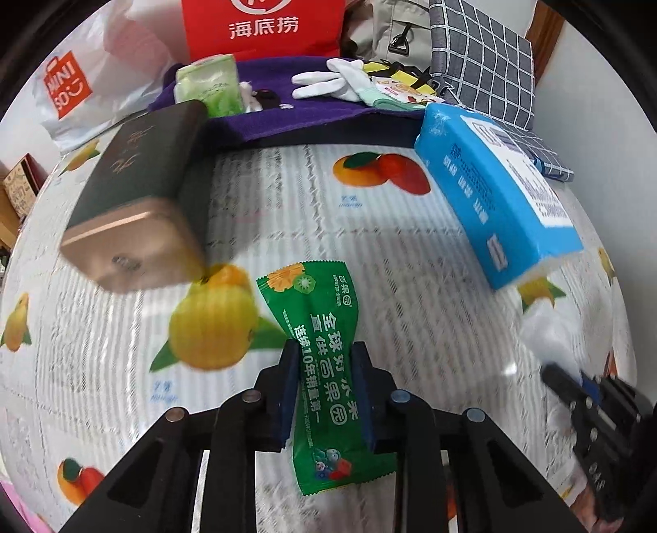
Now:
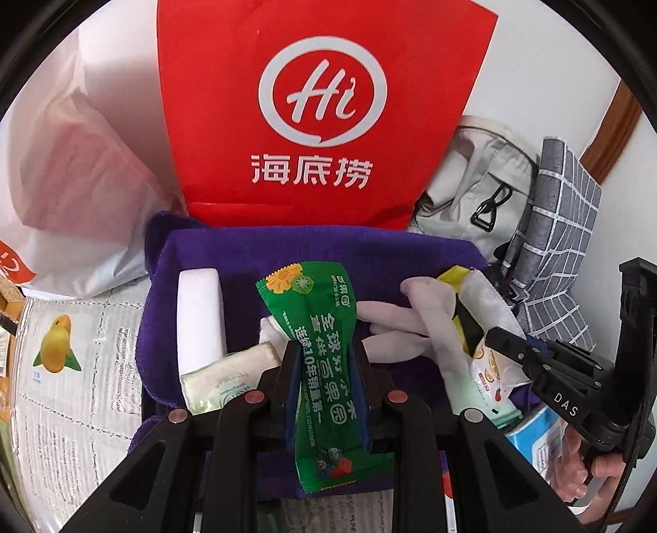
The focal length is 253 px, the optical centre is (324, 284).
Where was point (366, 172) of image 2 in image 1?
[296, 22]
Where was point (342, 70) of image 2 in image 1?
out of view
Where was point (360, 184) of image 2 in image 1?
[293, 29]
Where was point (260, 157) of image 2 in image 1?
[234, 24]
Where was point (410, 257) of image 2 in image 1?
hidden
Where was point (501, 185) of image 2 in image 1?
[406, 26]
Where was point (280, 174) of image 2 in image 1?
[246, 31]
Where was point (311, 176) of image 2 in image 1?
[263, 30]
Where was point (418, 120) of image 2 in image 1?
out of view
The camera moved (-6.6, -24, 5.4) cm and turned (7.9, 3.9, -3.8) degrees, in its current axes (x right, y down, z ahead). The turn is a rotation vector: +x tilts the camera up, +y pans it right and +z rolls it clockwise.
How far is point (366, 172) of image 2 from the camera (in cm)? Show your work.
In image 1: (296, 22)
Lens distortion: too large to triangulate
Estimated depth ~ 19.1 cm
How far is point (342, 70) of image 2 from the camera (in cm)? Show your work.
In image 1: out of view, so can't triangulate
Estimated depth ~ 11.6 cm
